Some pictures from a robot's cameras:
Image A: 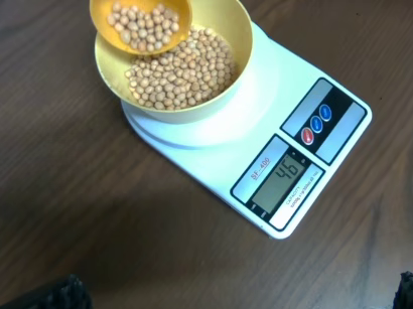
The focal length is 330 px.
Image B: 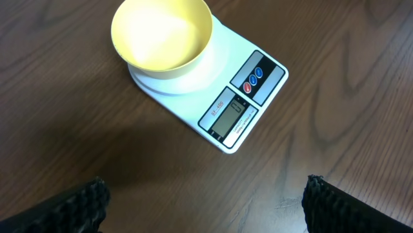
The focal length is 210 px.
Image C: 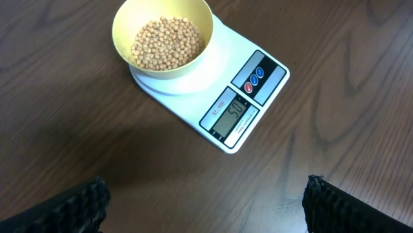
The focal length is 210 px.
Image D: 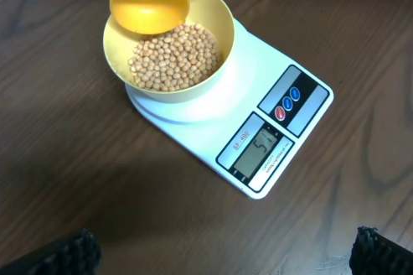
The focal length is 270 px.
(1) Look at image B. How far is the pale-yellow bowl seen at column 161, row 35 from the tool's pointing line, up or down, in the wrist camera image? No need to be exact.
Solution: up by 45 millimeters
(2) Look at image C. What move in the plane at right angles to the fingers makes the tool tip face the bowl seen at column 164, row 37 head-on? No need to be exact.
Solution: left by 60 millimeters and up by 44 millimeters
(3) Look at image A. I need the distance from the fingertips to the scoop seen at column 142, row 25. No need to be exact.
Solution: about 239 millimeters
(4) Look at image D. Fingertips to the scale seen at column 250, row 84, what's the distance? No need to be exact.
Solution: about 224 millimeters
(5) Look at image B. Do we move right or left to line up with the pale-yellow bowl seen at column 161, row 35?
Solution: left
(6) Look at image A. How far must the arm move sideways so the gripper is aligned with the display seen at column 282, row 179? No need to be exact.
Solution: right by 33 millimeters
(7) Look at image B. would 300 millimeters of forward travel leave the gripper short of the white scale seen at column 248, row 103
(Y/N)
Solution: N
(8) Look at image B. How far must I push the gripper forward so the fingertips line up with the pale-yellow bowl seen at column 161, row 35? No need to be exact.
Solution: about 232 millimeters
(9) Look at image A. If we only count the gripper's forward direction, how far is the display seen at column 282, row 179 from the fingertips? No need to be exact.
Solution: about 180 millimeters
